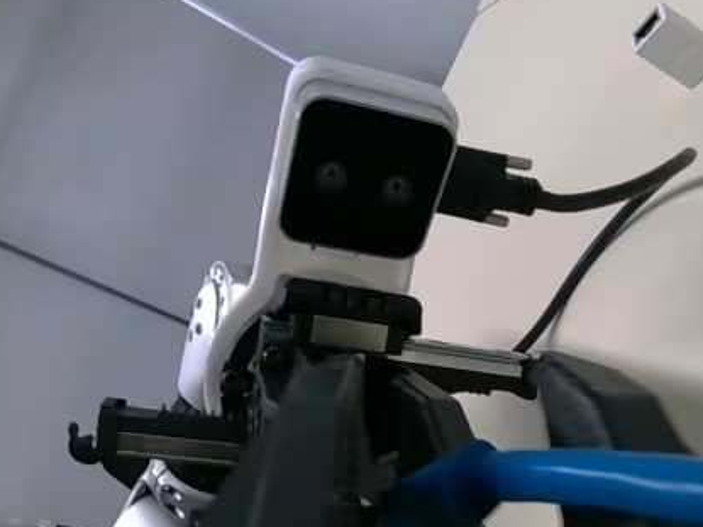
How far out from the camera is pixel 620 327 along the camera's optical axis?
270 mm

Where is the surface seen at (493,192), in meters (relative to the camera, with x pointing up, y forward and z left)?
(0.021, 0.202, -0.043)

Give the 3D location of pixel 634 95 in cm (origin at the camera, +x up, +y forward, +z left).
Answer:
(8.7, 34.7, -14.7)

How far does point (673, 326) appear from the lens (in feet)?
0.80

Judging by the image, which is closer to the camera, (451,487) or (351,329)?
(451,487)

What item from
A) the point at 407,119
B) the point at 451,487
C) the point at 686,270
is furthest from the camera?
the point at 686,270

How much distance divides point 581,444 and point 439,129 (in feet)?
0.35

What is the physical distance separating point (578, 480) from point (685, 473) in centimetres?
1.1

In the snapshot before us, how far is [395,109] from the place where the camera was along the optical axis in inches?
6.38

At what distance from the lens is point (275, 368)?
0.16 metres

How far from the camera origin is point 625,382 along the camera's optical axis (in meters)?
0.08

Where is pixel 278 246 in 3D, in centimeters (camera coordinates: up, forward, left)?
(0.4, 17.7, 1.9)

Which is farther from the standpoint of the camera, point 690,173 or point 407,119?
point 690,173

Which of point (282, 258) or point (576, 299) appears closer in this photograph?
point (282, 258)

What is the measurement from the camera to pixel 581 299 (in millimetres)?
306

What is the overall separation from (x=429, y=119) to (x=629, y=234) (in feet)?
0.56

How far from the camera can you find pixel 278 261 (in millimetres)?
178

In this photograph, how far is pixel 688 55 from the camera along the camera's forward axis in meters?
0.30

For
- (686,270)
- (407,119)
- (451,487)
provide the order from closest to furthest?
(451,487)
(407,119)
(686,270)

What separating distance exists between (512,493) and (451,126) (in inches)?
4.39

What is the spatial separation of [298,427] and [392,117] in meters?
0.11

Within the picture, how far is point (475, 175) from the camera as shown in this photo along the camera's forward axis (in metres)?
0.20

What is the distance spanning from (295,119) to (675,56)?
0.719ft
